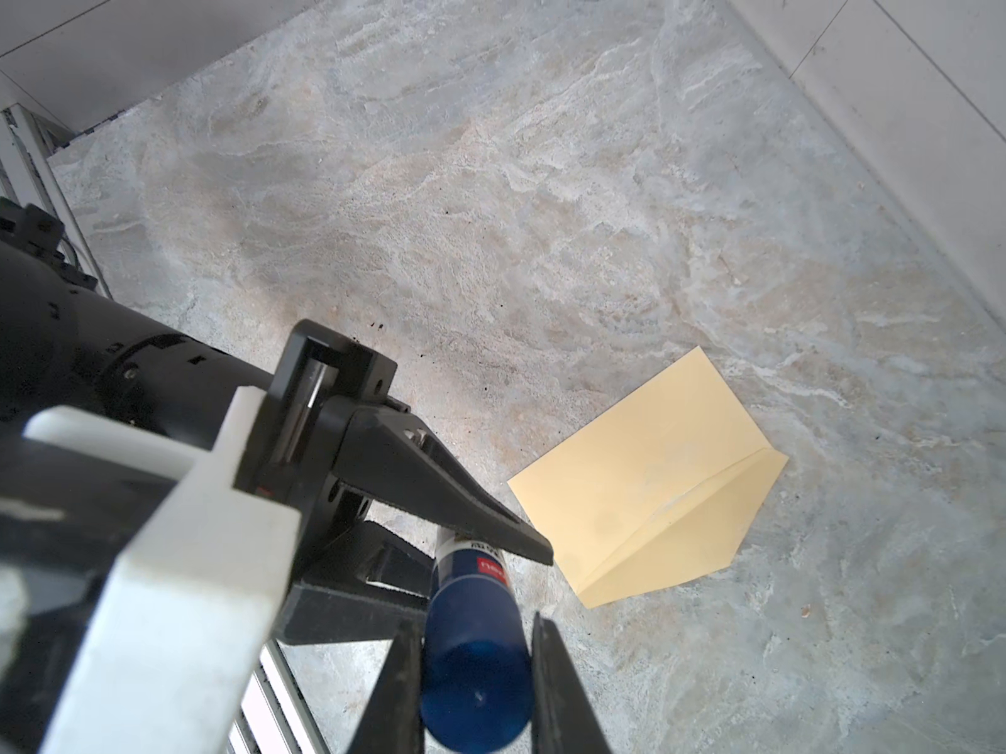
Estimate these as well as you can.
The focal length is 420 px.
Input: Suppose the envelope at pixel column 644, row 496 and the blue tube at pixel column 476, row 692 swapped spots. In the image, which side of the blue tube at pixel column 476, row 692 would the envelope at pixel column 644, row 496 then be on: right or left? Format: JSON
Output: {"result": "left"}
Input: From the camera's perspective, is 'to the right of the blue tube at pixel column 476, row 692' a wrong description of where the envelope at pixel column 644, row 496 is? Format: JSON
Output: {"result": "no"}
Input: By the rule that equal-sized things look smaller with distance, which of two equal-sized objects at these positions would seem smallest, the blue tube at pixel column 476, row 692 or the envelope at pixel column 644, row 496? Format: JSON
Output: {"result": "the envelope"}
